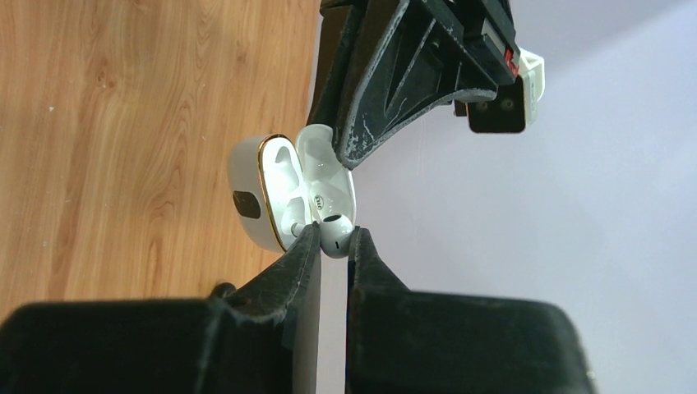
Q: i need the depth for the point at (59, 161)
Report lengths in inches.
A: Looks like 10.8 inches.
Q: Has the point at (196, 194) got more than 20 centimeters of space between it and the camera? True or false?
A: True.
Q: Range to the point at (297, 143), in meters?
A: It's 0.155 meters away.
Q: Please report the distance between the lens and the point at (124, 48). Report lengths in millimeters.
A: 325 millimeters, roughly.
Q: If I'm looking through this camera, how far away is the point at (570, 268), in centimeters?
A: Approximately 56.2 centimeters.
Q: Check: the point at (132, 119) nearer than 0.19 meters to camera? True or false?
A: False.
